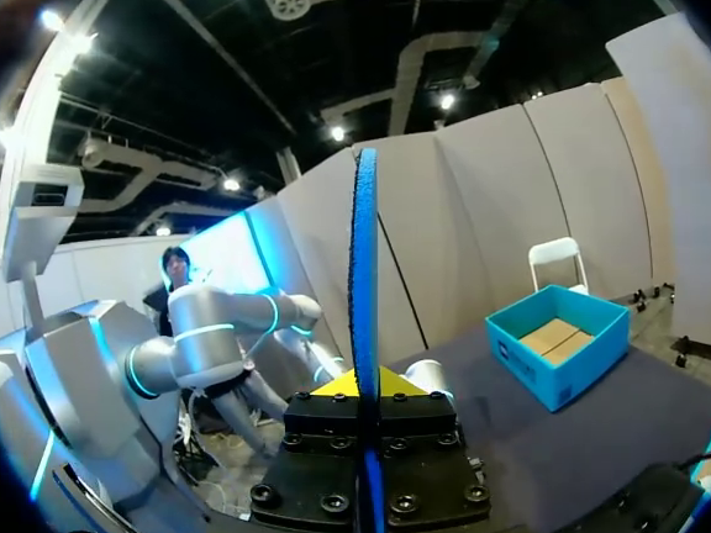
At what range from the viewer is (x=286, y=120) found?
13.311ft

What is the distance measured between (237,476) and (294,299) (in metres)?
1.834

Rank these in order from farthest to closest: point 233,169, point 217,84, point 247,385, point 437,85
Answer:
point 233,169 > point 437,85 > point 217,84 > point 247,385

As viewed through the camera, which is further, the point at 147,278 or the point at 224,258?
the point at 147,278

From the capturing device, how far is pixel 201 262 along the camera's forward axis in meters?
1.928

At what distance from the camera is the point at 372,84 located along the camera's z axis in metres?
3.842

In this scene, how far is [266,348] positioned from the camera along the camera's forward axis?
6.836 ft

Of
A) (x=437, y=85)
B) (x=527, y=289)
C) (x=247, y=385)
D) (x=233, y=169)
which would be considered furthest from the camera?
(x=233, y=169)

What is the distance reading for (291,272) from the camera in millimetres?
2117

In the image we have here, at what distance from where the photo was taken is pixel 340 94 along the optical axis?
3892 millimetres

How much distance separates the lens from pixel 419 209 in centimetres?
175.7

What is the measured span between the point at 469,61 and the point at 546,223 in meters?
3.987

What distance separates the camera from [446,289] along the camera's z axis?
181.0 cm

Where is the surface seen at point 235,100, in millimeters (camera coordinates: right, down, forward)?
(-1835, -2477, 3005)

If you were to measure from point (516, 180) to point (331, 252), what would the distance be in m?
1.543

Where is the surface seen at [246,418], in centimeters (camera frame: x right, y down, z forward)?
(-70.1, 94.4, 132.4)

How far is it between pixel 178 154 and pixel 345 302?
3.855m

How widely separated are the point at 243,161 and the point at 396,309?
447.7 cm

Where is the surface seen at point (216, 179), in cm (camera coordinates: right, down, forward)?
(-284.2, -177.1, 454.7)

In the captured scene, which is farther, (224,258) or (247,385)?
(224,258)

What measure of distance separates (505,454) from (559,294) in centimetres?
57.5

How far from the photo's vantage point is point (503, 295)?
74.81 inches

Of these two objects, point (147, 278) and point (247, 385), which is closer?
point (247, 385)
